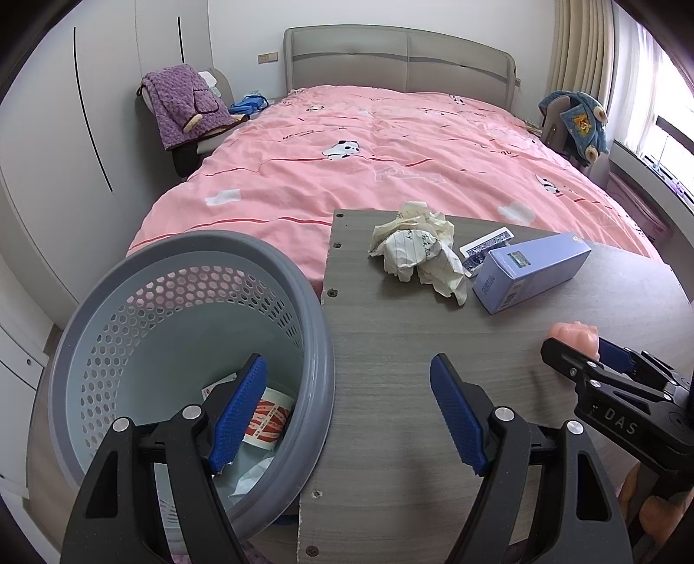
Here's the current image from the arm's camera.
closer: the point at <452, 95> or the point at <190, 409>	The point at <190, 409>
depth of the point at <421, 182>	47.4 centimeters
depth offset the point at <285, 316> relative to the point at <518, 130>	-90.5 centimeters
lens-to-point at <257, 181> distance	46.7 centimeters
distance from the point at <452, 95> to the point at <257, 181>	182.7 centimeters
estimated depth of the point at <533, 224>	39.1 centimeters
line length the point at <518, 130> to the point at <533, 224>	133.0 centimeters
